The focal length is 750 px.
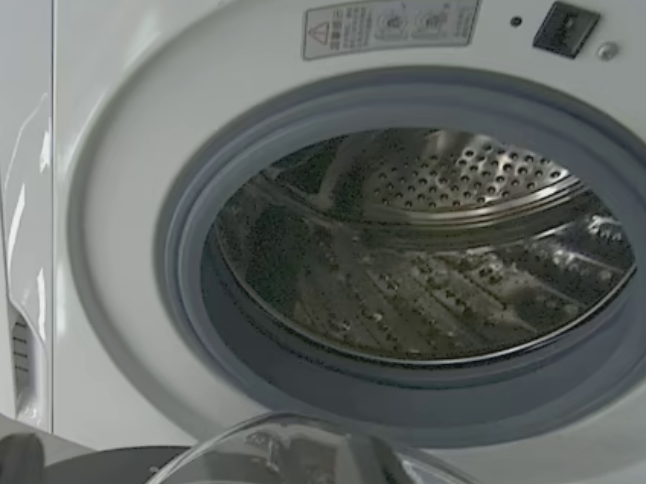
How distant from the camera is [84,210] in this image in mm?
468

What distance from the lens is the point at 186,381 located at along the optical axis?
0.59m

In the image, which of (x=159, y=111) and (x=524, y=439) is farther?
(x=524, y=439)

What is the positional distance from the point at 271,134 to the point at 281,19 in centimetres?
6.2

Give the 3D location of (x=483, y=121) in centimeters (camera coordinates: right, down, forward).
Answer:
(7.4, -5.7, 39.1)

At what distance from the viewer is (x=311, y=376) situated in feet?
1.94

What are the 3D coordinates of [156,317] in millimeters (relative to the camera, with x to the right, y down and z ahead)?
(-120, 53, 539)

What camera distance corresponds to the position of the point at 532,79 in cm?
38.1

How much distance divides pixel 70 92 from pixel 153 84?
1.74 inches

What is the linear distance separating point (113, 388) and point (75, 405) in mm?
56

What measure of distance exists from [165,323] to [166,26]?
0.795 feet

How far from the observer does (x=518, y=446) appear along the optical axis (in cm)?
58.1

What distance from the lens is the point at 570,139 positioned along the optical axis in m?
0.40

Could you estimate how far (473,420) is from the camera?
0.57m

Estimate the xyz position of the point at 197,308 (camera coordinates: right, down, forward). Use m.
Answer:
(-0.088, 0.045, 0.528)

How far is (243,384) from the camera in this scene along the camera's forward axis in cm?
57.5

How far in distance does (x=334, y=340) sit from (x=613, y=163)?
276 millimetres

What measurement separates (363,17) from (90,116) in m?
0.15

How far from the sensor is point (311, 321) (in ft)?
2.03
